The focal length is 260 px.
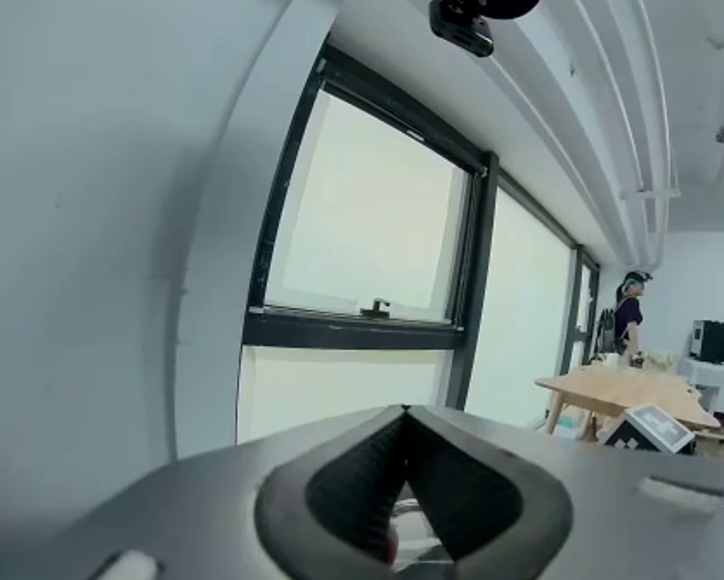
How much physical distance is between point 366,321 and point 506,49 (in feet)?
3.806

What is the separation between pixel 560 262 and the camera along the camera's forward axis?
176.5 centimetres

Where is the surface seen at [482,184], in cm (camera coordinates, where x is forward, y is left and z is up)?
(106.1, -54.4, 49.2)

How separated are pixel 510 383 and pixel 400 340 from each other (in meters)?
1.067

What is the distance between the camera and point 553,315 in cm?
175.8

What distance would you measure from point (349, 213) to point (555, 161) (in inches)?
39.41

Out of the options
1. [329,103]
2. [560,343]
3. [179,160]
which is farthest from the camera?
[560,343]

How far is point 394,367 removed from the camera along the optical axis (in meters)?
0.980

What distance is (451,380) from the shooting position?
1.085 meters

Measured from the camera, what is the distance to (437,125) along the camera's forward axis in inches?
36.08

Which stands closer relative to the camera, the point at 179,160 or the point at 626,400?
the point at 179,160

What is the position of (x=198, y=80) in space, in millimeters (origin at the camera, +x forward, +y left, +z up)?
(313, 268, 319)

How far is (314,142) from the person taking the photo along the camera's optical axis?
758mm

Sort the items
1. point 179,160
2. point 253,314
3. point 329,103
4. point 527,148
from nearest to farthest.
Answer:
point 179,160 < point 253,314 < point 329,103 < point 527,148

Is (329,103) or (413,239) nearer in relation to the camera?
(329,103)

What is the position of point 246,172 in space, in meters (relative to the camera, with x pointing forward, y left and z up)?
(0.364, 0.177, 0.174)

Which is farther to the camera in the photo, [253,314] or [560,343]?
[560,343]

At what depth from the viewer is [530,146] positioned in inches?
35.56

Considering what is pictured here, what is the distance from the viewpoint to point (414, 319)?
3.331 ft

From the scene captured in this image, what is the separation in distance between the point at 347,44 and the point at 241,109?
610 mm

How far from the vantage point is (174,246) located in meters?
0.338

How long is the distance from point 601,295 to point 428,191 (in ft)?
9.708

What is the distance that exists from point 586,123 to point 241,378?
1782 millimetres
